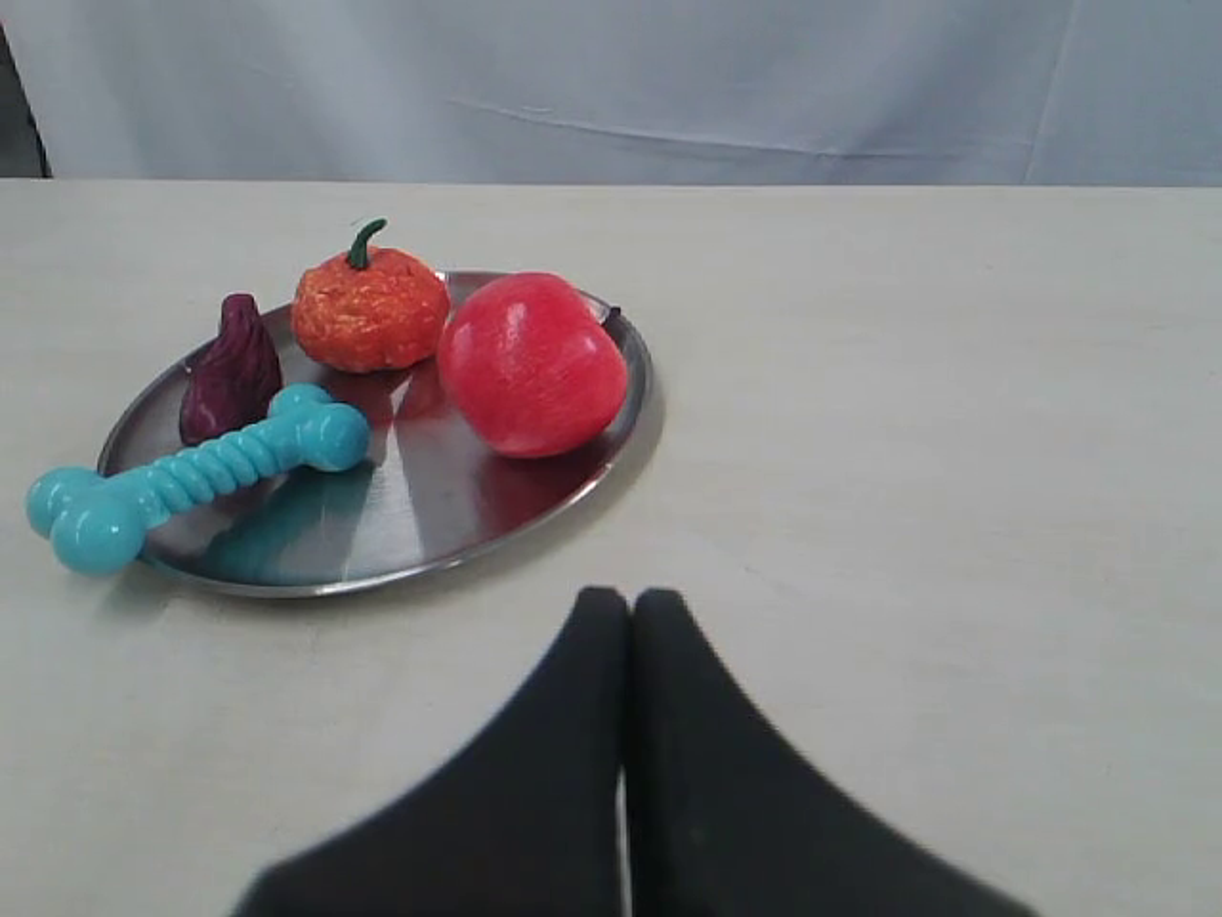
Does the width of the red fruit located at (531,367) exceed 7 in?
nope
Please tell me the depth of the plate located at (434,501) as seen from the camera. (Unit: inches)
approx. 16.0 in
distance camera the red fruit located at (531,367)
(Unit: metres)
approx. 0.385 m
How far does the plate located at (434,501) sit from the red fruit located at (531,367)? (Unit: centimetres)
approx. 7.5 cm
